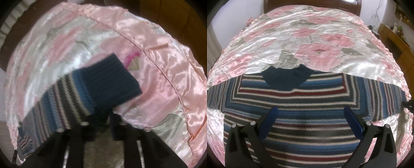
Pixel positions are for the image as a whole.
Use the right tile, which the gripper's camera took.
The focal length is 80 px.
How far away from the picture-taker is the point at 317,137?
0.575ft

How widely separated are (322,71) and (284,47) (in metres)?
0.237

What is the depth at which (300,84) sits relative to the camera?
258 mm

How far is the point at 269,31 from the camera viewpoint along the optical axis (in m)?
0.462

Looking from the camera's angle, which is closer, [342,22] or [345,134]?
[345,134]

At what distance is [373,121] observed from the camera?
174 millimetres

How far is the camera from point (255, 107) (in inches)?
8.15

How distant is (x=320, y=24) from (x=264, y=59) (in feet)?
1.763

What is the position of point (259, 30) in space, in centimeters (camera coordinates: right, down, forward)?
(-48.1, -51.2, 48.5)

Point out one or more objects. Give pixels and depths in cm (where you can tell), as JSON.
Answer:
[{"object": "solid navy ribbed collar", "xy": [286, 78], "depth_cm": 26.8}, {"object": "dark wooden headboard", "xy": [310, 4]}, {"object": "sweater", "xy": [310, 122], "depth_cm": 19.7}]

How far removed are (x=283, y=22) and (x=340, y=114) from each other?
81.8cm

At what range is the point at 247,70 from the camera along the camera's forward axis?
0.278 meters

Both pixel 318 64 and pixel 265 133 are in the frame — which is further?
pixel 318 64

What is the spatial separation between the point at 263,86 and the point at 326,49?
1.057 feet

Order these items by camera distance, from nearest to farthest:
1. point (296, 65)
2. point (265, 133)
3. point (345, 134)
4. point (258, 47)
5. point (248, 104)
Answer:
point (265, 133), point (345, 134), point (248, 104), point (296, 65), point (258, 47)

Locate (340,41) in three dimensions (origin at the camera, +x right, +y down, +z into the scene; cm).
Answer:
(17.8, -26.3, 40.3)

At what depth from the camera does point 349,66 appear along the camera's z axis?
299 mm

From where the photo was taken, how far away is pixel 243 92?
225mm
